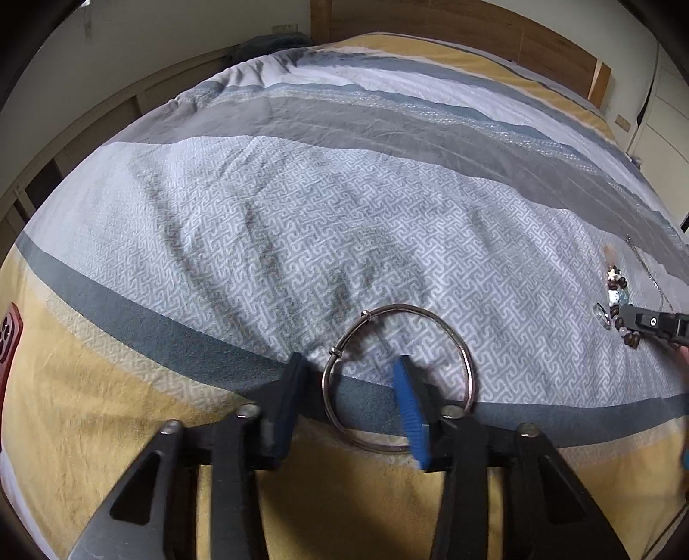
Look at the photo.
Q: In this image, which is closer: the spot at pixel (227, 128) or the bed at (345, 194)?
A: The bed at (345, 194).
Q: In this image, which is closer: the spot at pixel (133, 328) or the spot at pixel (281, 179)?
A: The spot at pixel (133, 328).
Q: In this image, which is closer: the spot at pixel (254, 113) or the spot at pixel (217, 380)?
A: The spot at pixel (217, 380).
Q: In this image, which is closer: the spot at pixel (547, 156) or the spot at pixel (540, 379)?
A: The spot at pixel (540, 379).
